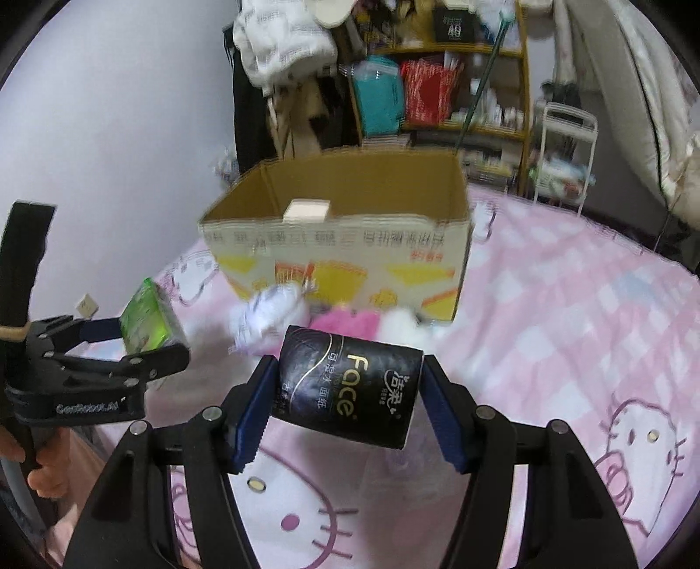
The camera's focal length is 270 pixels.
Please tell me the depth of the spot at pixel (407,485) as seen from the camera.
15.5 cm
Tell me the distance between the spot at pixel (303,236) and the spot at pixel (407,485).
20.5 cm
I need to know which of the spot at pixel (168,403) and the spot at pixel (521,429) is farther from the camera.
the spot at pixel (168,403)
